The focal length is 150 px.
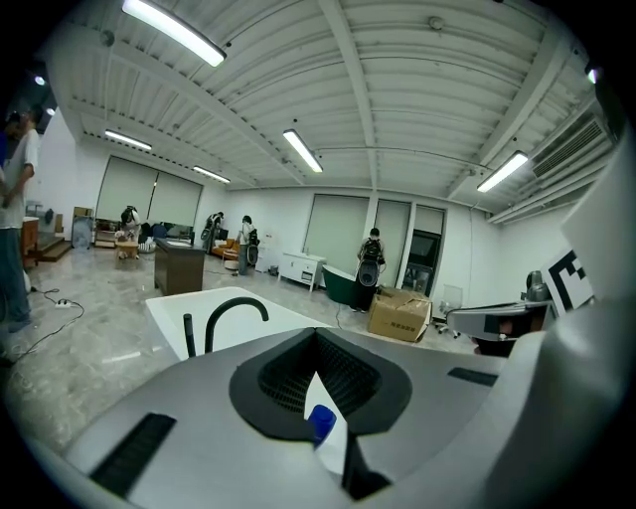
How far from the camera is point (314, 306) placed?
2.625 m

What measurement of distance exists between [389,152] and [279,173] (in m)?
2.946

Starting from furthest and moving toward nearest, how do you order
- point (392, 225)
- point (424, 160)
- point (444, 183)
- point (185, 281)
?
point (392, 225)
point (444, 183)
point (424, 160)
point (185, 281)

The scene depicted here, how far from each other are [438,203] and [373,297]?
2785mm

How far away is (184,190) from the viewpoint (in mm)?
3786

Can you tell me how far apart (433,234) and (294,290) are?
3.535 metres

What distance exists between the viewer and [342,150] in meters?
2.272

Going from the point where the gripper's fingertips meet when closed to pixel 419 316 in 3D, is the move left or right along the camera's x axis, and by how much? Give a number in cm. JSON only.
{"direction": "right", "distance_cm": 144.1}

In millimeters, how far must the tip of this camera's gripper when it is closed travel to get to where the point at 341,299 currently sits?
3082

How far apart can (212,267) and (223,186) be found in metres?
3.557

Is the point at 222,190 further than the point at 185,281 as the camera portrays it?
Yes

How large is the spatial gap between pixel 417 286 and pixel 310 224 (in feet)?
10.576

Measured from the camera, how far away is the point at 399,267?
3217mm

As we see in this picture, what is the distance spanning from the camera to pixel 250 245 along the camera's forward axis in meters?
3.368

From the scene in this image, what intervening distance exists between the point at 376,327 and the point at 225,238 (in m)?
5.671

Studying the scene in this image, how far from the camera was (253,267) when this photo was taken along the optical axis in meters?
4.568

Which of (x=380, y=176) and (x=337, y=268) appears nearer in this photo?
(x=380, y=176)

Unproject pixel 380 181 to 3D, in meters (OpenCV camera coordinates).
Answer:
(1.595, -1.800, 3.156)

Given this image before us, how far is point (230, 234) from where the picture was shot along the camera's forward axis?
17.274 ft

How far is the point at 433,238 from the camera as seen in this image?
2971 mm

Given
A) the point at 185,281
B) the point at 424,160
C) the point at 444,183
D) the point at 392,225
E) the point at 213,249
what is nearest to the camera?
the point at 185,281

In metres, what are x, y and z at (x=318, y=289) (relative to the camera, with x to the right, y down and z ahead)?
(0.138, 0.826, 3.692)

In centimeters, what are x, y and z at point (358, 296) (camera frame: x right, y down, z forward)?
(86.8, 76.4, 274.5)

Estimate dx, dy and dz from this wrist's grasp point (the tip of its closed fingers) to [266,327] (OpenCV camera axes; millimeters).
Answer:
(-265, 341, 660)

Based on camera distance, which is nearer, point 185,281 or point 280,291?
point 185,281

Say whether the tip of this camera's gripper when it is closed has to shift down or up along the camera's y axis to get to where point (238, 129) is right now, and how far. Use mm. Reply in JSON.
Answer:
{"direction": "up", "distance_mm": 2106}

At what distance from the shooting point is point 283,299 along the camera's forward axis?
2657 mm
